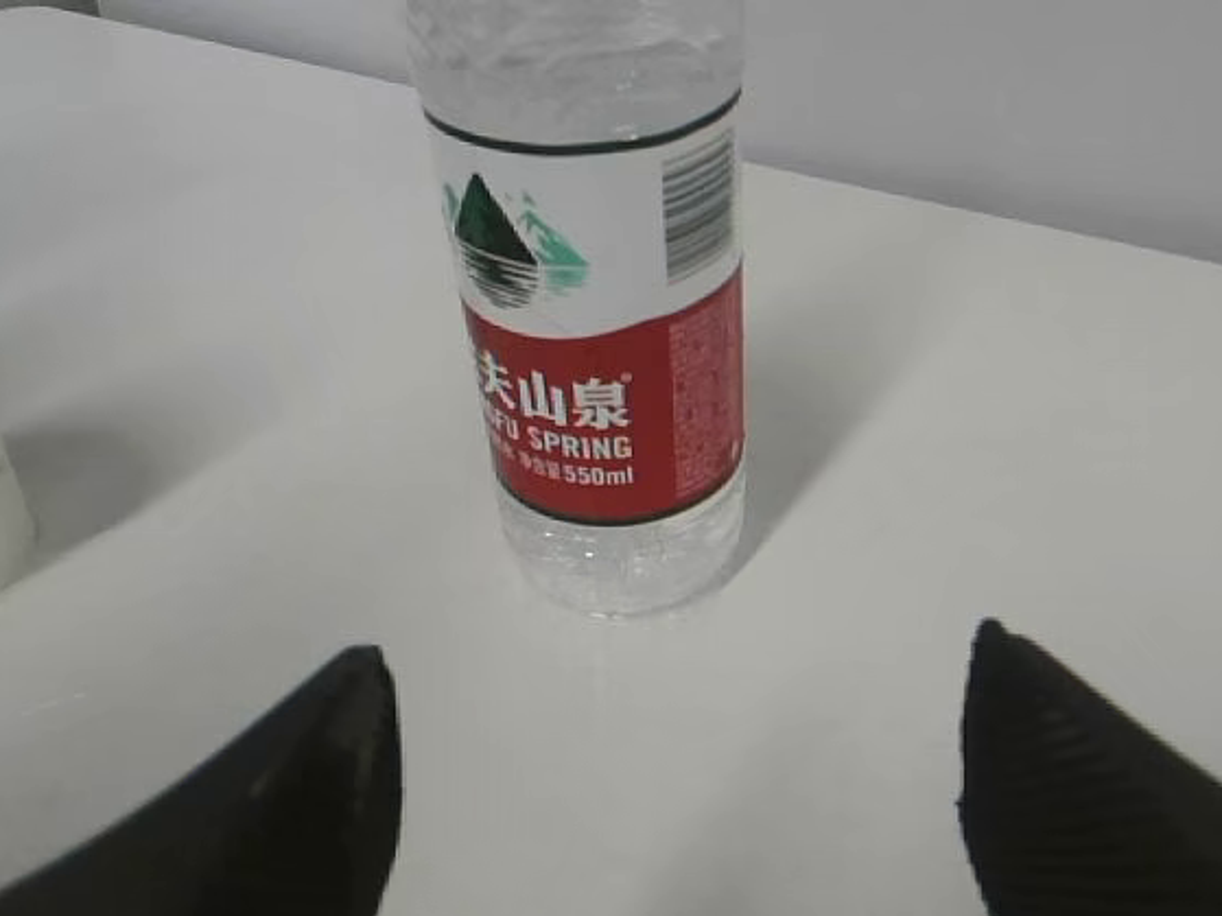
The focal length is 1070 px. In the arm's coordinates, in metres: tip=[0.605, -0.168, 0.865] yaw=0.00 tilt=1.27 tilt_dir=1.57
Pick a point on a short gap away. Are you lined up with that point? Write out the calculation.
Short gap away: at (674, 742)
Where the gripper would land if it went straight down: below the image
Offset right in the image ~ 0.002 m
Offset up in the image ~ 0.072 m
Image right, in the arm's axes = (cos(yaw), sin(yaw)) = (cos(0.00), sin(0.00)) = (1.000, 0.000)
Image up, in the arm's axes = (-sin(yaw), cos(yaw)) = (0.000, 1.000)
Move = offset right * image right + offset up * image up = 0.002 * (1.000, 0.000) + 0.072 * (0.000, 1.000) = (0.002, 0.072) m
New position = tip + move = (0.605, -0.168) + (0.002, 0.072) = (0.607, -0.096) m
Length of the move = sqrt(0.002**2 + 0.072**2) = 0.072 m
Lined up (within 0.02 m)? 0.072 >= 0.02, so no
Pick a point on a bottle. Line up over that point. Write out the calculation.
Bottle: at (589, 329)
Where the gripper would land if it went straight down: below the image
Offset right in the image ~ -0.017 m
Offset up in the image ~ 0.115 m
Image right, in the arm's axes = (cos(yaw), sin(yaw)) = (cos(0.00), sin(0.00)) = (1.000, 0.000)
Image up, in the arm's axes = (-sin(yaw), cos(yaw)) = (0.000, 1.000)
Move = offset right * image right + offset up * image up = -0.017 * (1.000, 0.000) + 0.115 * (0.000, 1.000) = (-0.017, 0.115) m
New position = tip + move = (0.605, -0.168) + (-0.017, 0.115) = (0.588, -0.053) m
Length of the move = sqrt((-0.017)**2 + 0.115**2) = 0.116 m
Lined up before moving (within 0.02 m)? 0.116 >= 0.02, so no
